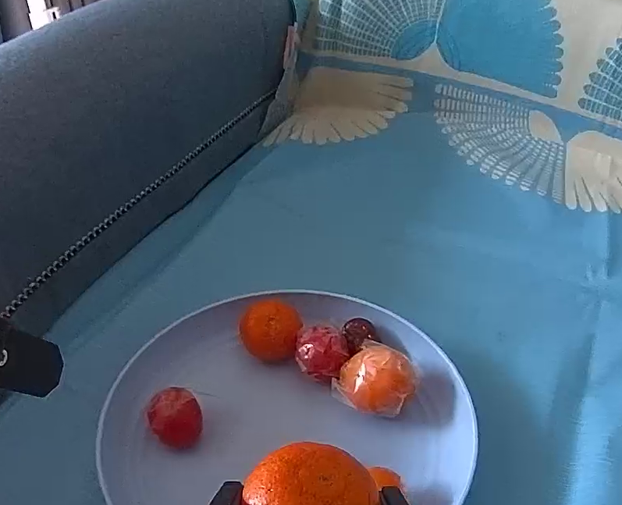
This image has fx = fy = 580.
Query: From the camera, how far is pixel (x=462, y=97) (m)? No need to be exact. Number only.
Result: 0.60
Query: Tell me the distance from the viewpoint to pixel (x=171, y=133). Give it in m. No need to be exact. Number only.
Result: 0.47
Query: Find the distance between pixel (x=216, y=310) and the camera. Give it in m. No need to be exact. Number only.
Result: 0.36
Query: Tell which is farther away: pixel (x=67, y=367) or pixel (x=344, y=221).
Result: pixel (x=344, y=221)
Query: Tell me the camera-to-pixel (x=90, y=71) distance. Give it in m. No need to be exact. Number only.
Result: 0.41
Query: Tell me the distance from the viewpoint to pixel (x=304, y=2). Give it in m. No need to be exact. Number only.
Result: 0.61
